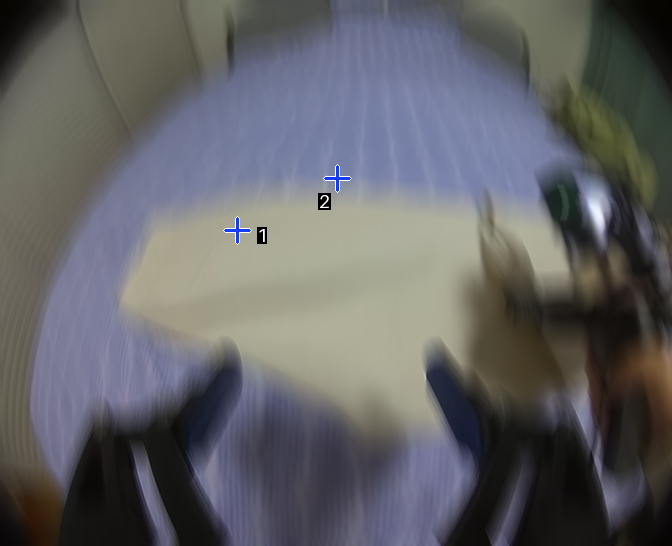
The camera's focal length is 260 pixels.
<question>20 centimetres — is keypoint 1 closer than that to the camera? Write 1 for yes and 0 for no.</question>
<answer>0</answer>
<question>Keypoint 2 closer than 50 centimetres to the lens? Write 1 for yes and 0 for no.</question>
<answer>1</answer>
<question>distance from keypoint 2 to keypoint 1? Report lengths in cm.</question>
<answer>15.3 centimetres</answer>
